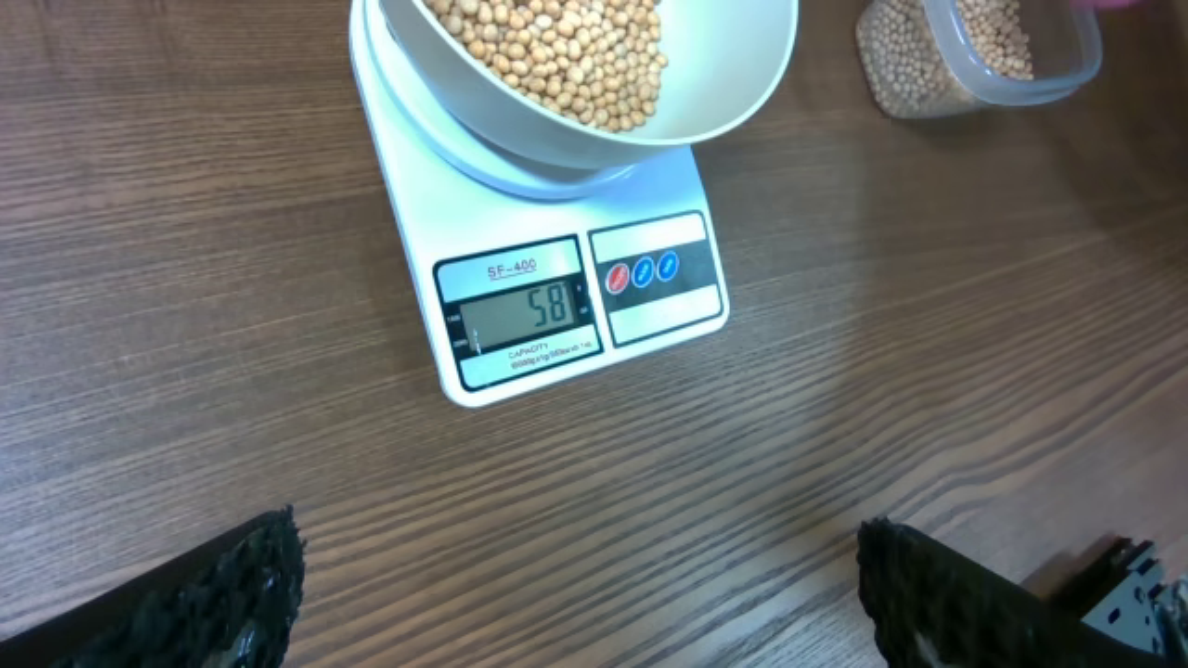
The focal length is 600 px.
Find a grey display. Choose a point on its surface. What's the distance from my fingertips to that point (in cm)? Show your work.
Where the fingertips would meet: at (590, 548), depth ~ 9.5 cm
Grey display: at (529, 312), depth ~ 26.2 cm
Forward = object depth - fingertip depth = 26.2 - 9.5 = 16.7 cm
Right of the fingertips ~ -2.8 cm
Down from the fingertips ~ -4.3 cm
Straight-line distance = sqrt(forward**2 + right**2 + down**2) = sqrt(16.7**2 + (-2.8)**2 + (-4.3)**2) = 17.5 cm
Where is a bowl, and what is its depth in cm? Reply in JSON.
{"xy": [728, 38], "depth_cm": 26.2}
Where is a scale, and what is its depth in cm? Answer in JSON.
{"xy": [567, 262], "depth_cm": 27.0}
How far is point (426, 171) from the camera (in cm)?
24.6
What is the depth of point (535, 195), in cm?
26.0
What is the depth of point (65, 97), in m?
0.217
